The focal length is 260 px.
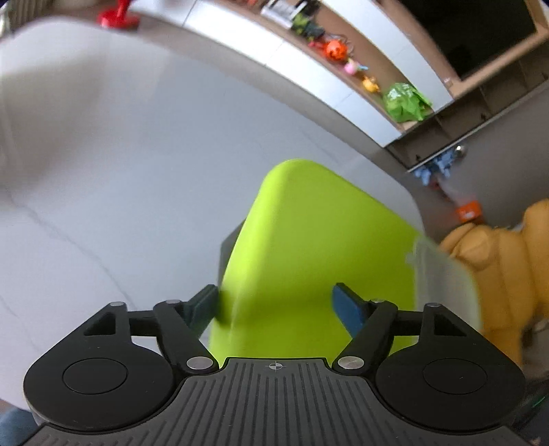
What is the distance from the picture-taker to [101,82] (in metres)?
0.300

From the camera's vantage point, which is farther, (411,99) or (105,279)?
(411,99)

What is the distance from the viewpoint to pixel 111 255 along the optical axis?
243mm

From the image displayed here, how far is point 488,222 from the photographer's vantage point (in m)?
2.998

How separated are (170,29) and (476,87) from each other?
2148 millimetres

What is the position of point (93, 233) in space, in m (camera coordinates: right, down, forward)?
(-0.209, 0.008, 0.238)

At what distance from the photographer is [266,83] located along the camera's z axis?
1384mm

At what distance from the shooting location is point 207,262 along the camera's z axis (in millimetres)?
312

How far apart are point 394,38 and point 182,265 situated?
1.718m

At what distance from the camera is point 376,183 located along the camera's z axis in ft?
2.293

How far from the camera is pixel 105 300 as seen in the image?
22.1 cm

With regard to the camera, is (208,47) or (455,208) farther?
(455,208)

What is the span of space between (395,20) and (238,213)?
1.751 m

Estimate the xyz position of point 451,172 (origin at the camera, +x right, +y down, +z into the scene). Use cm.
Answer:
(196.0, -60.3, 235.9)

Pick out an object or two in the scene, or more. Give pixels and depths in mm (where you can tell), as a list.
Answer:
- clear lid (443, 281)
- green bag (405, 101): 1582 mm
- lime-green box (309, 247)
- wall shelf (343, 58): 1466 mm
- white marble tabletop (120, 192): 275 mm
- yellow plush toy (498, 274)

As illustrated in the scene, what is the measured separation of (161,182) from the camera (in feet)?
1.034

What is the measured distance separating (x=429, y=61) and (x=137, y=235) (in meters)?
2.074
